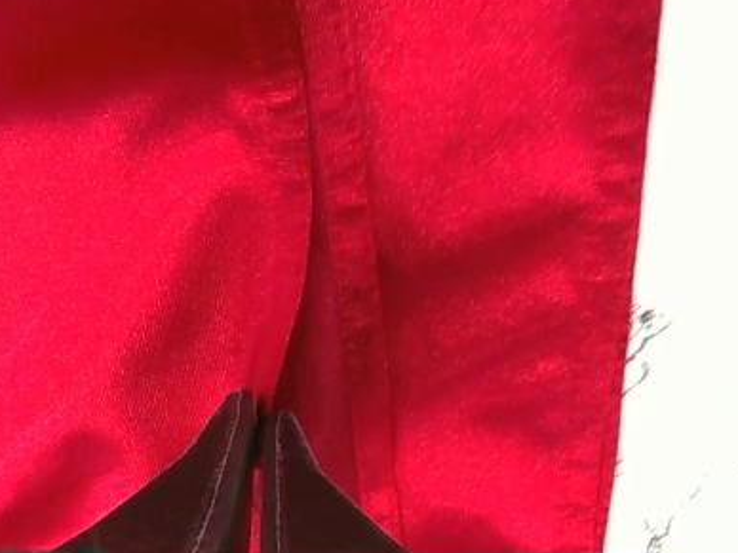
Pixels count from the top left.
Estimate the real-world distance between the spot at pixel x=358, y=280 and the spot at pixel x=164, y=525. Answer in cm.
Approx. 7.1 cm
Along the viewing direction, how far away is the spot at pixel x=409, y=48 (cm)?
Approx. 13.3 cm
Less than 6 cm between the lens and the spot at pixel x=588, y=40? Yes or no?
No
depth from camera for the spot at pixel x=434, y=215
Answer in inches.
Approx. 5.5 in
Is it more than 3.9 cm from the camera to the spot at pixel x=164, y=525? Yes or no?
Yes
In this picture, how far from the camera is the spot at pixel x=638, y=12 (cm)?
Approx. 13.1 cm
